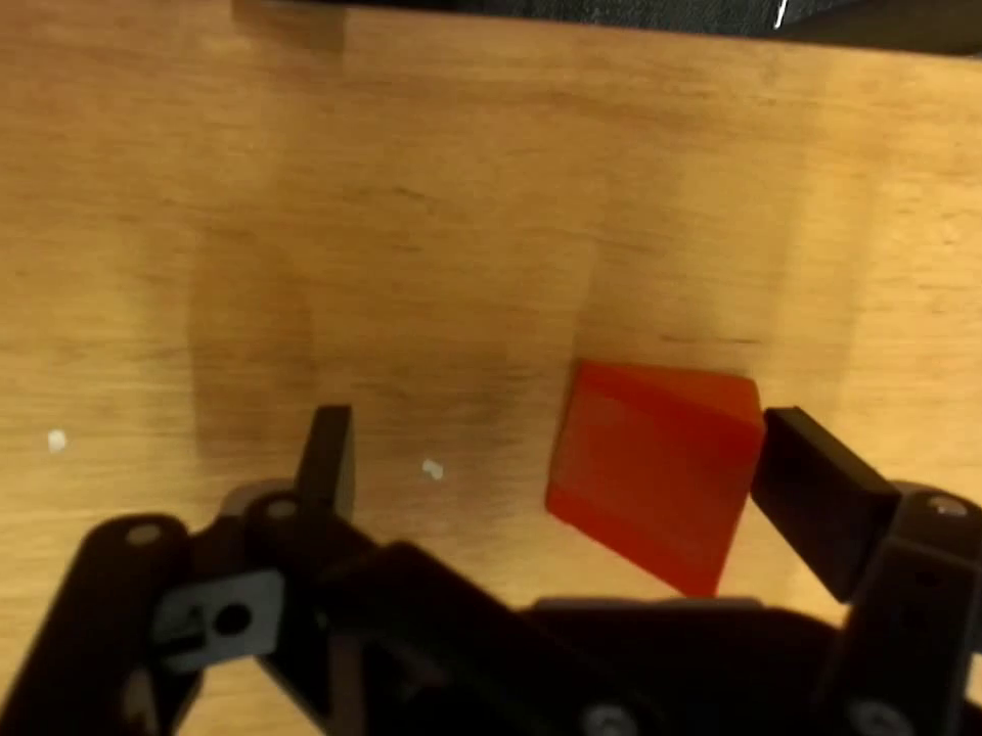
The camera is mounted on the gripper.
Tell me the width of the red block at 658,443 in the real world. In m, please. I'd estimate 0.044 m.
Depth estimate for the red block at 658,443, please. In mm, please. Somewhere near 162 mm.
